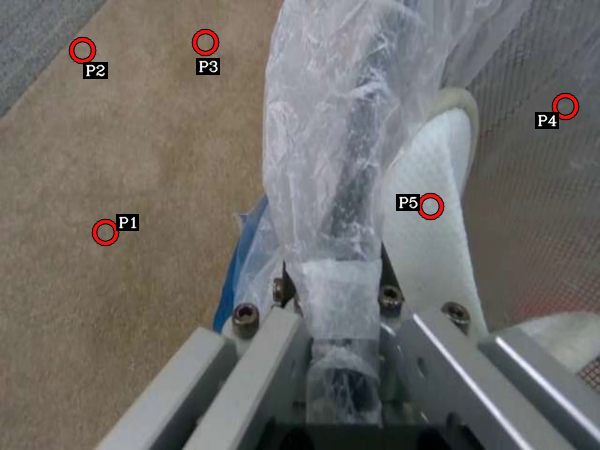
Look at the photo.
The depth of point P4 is 169 millimeters.
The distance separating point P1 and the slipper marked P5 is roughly 426 millimeters.
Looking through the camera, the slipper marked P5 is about 148 millimeters away.
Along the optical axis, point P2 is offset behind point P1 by 130 millimeters.
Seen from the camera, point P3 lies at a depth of 607 millimeters.
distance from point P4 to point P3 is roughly 598 millimeters
